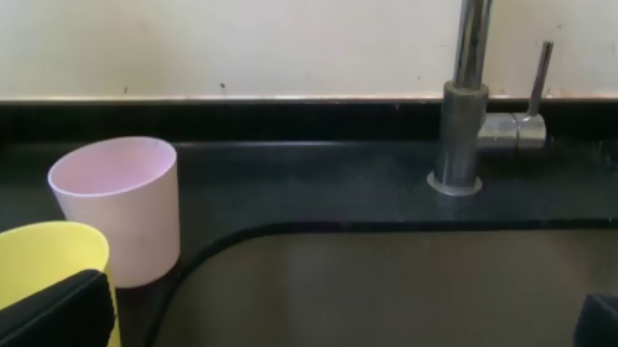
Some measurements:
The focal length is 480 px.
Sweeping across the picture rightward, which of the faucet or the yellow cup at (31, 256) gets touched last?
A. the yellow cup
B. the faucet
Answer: B
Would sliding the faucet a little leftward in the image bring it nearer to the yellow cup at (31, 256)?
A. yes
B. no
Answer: A
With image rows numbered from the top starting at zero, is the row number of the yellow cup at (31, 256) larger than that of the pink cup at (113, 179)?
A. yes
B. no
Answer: A
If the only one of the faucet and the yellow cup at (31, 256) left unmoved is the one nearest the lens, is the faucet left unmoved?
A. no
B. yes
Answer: A
